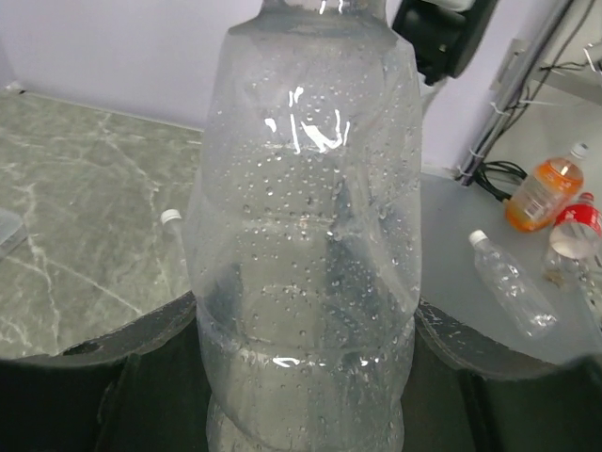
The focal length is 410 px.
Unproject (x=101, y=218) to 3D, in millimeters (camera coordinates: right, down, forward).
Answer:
(-324, -12, 681)

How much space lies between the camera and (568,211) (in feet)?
2.564

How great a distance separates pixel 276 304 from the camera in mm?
88

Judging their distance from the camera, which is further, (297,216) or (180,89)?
(180,89)

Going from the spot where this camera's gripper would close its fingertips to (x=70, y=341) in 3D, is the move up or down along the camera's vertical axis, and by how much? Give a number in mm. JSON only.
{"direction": "down", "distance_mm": 130}

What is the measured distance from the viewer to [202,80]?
862mm

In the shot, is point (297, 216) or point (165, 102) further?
point (165, 102)

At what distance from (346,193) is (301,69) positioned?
28mm

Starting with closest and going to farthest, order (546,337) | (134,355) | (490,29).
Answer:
(134,355), (546,337), (490,29)

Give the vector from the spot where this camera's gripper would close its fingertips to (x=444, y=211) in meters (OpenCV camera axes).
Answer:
(0.297, -0.049, 0.686)

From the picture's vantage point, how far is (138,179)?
0.758m

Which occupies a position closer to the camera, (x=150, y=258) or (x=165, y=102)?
(x=150, y=258)

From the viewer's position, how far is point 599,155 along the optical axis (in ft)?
3.641

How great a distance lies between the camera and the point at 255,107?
0.086 m

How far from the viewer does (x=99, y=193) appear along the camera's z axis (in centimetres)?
71.9

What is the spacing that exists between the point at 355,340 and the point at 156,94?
36.30 inches

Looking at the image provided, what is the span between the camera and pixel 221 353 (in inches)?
3.69

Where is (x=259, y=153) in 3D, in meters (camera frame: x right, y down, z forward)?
(-0.009, -0.015, 0.087)

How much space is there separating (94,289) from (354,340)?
0.592 metres

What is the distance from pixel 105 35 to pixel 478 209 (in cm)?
83.9

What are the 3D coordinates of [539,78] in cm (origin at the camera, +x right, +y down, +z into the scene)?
(46.1, -28.5, 75.0)

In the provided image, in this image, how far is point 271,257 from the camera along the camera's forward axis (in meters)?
0.088

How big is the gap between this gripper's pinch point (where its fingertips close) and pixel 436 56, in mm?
386

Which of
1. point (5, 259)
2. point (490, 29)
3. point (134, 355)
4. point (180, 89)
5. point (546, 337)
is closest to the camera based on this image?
point (134, 355)

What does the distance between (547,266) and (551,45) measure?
410mm

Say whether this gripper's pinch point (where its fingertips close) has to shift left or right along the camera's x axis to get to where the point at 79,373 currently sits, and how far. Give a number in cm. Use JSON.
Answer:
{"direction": "left", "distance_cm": 3.4}

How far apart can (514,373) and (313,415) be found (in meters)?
0.046
